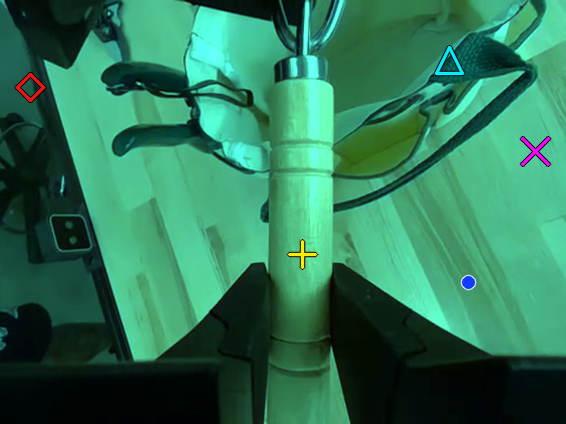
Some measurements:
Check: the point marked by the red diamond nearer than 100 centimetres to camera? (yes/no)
No.
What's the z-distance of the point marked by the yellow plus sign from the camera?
The point marked by the yellow plus sign lies at roughly 9.0 centimetres from the camera.
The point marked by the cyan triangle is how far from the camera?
The picture puts the point marked by the cyan triangle at a depth of 18.5 centimetres.
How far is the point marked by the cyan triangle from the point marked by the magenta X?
The distance from the point marked by the cyan triangle to the point marked by the magenta X is 16.0 centimetres.
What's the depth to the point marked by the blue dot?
The point marked by the blue dot sits 30.8 centimetres from the camera.
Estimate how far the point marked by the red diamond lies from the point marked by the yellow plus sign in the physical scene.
The real-world distance between the point marked by the yellow plus sign and the point marked by the red diamond is approximately 212.5 centimetres.
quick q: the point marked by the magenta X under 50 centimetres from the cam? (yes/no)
Yes.
